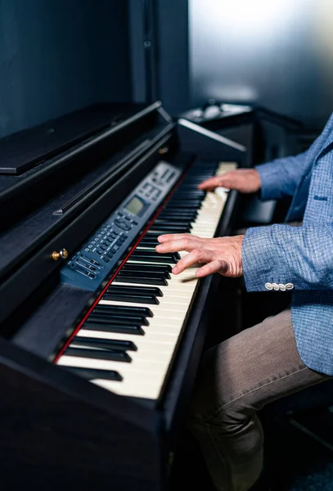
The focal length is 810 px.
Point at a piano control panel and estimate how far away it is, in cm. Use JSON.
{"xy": [119, 230], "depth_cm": 173.6}
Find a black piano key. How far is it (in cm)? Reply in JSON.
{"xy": [99, 354], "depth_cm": 131.3}
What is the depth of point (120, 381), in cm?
126.6
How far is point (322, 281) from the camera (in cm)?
150.7
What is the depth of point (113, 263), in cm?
159.3
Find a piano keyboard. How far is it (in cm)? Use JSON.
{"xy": [146, 300], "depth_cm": 149.4}
